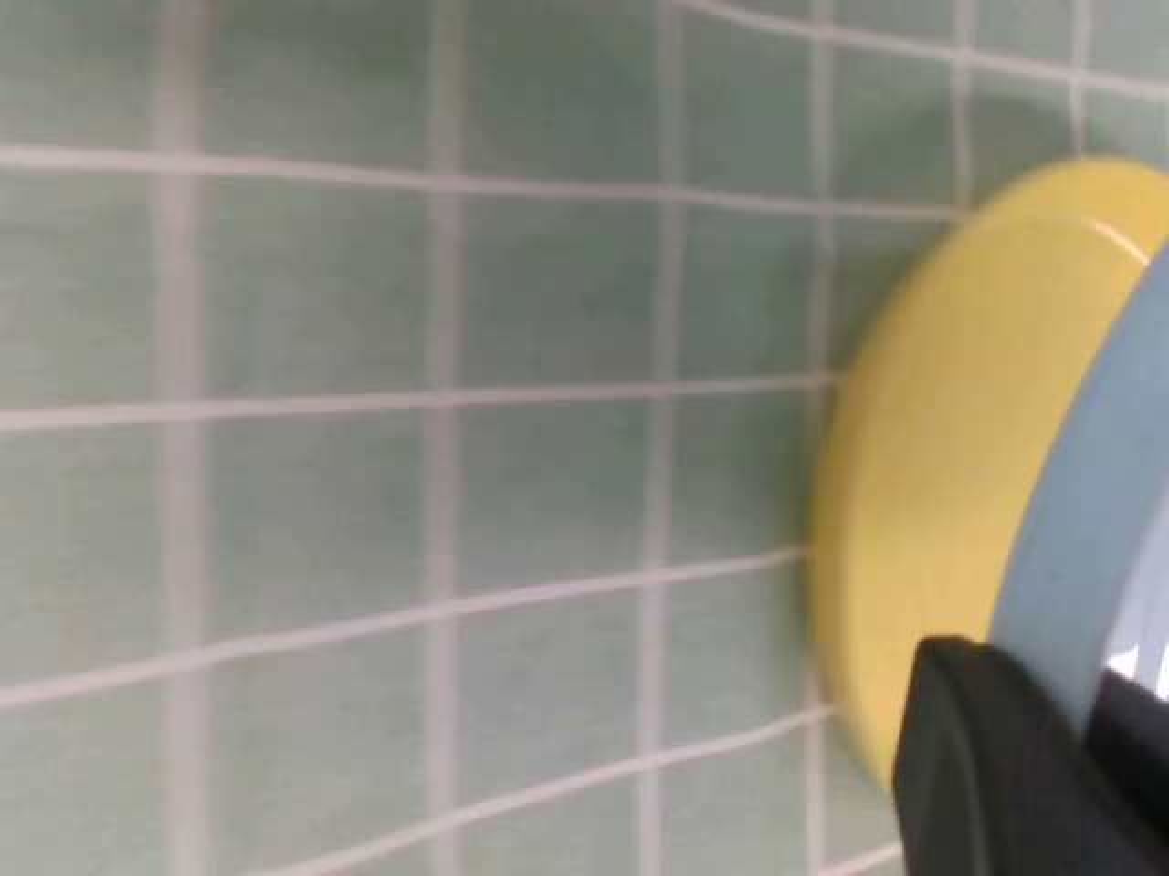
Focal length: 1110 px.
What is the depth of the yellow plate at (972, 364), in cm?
30.3
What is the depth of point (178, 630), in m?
0.20
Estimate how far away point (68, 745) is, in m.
0.19
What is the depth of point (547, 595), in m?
0.24
